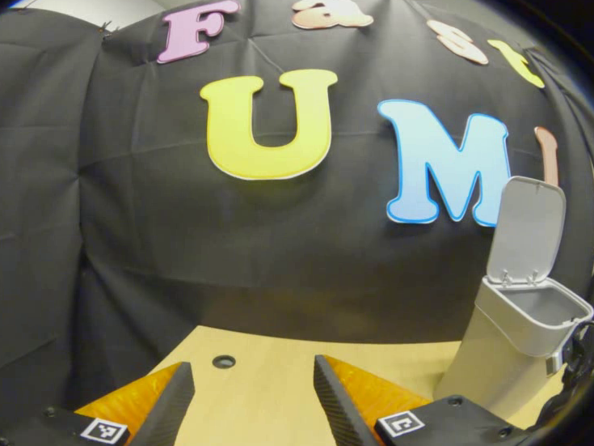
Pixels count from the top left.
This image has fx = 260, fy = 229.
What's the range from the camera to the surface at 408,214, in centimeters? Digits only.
56.7
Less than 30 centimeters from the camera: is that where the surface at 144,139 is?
no
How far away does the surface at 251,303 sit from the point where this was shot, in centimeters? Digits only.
62.1
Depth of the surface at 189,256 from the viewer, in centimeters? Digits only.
62.8
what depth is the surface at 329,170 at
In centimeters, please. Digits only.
59.1
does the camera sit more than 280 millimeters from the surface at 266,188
yes
